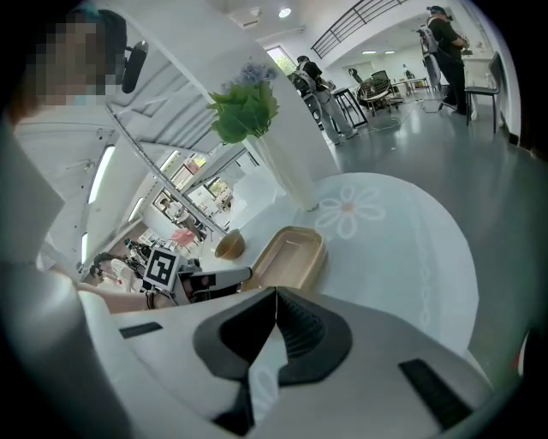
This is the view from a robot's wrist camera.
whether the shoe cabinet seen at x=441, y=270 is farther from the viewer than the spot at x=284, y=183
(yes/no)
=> not in the image
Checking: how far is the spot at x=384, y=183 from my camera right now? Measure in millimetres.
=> approx. 230 millimeters
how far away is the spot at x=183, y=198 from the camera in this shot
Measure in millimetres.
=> approx. 603 millimeters
